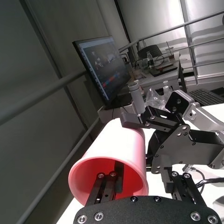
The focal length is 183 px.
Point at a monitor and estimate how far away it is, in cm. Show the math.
Pixel: (102, 65)
Edges: (91, 38), (118, 91)
Span in the image = √((118 - 91)² + (91 - 38)²) = 59 px
Real span ≈ 36.8 cm
Distance = focal length · real span / span in the image = 183 · 36.8 / 59 = 114.1 cm
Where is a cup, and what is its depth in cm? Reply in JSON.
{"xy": [116, 159], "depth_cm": 13.3}
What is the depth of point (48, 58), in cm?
125.5
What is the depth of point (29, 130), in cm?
96.4
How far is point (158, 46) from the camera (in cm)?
324.3
